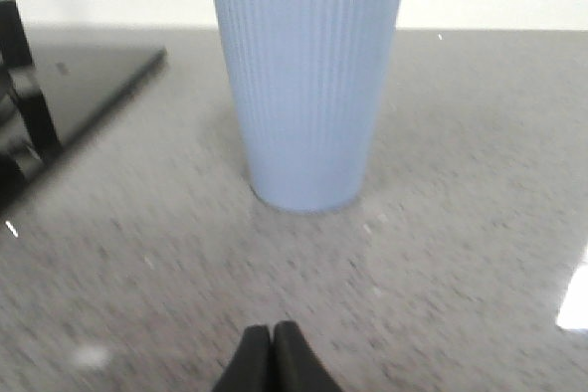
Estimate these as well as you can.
how much left or right till im lined up with the pale blue ribbed cup at column 305, row 60
Answer: 0.5 inches right
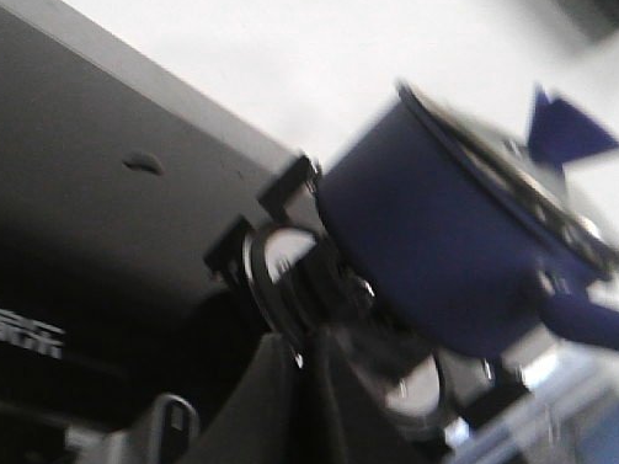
how much left or right till im lined up with the lid at column 535, row 184
Options: 4.6 inches left | 4.6 inches right
Answer: 4.6 inches right
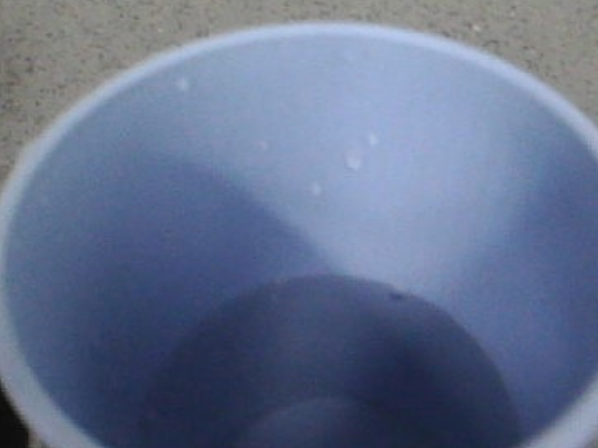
how much left or right till im lined up with the pale blue ribbed cup at column 377, row 427
Answer: 0.4 inches right
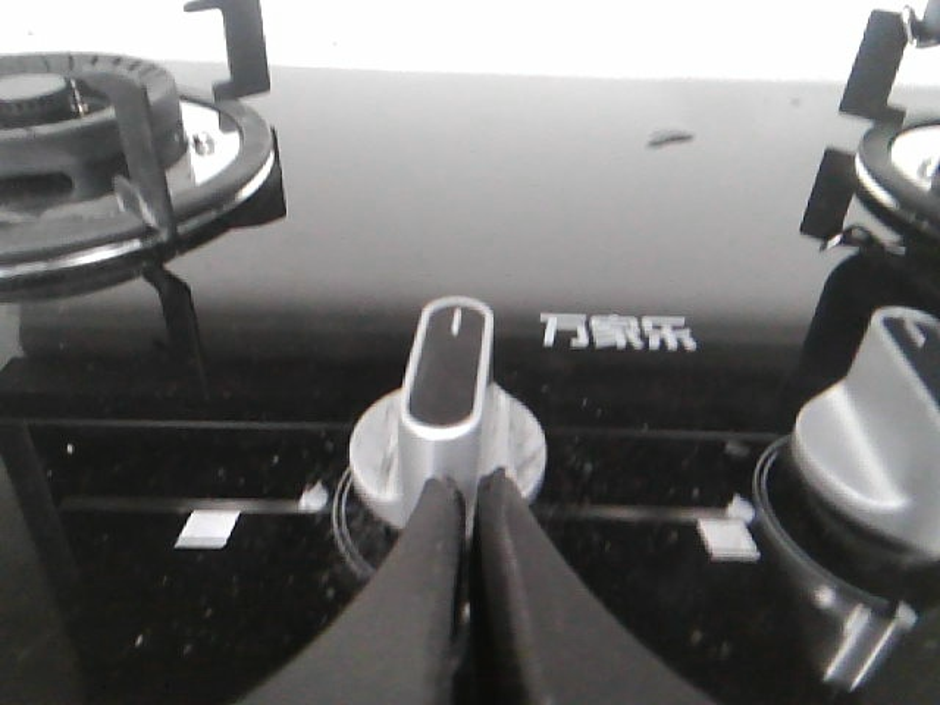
how much left or right till im lined up with the silver stove knob at column 451, row 426
Answer: 0.1 inches left
